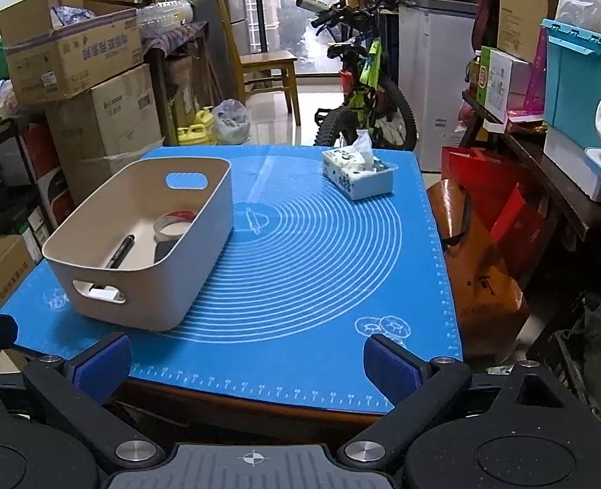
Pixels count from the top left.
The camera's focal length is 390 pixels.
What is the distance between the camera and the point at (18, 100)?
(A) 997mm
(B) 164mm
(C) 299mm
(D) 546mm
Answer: A
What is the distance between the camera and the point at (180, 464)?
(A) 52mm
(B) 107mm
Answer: A
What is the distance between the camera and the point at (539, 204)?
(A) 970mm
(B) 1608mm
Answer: A
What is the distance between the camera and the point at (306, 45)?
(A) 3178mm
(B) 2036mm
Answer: A
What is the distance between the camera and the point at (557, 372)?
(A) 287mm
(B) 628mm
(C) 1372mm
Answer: B
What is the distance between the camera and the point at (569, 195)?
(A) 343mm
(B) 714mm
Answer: B
